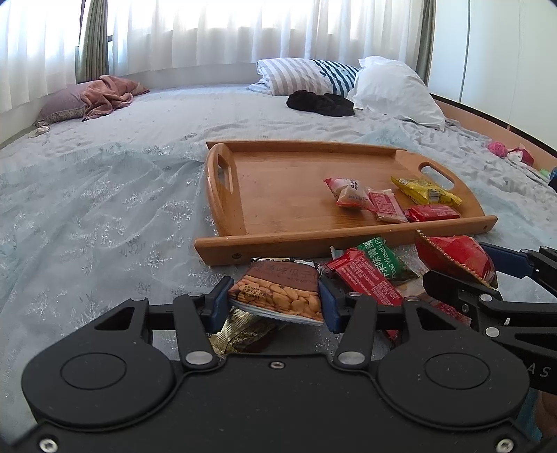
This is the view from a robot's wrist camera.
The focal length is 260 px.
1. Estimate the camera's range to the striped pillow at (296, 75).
1.093 meters, roughly.
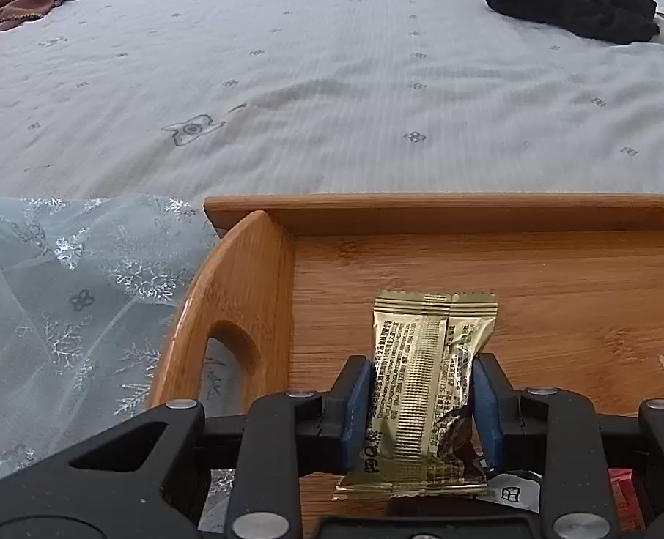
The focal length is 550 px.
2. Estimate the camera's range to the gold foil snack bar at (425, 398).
0.142 meters, roughly.
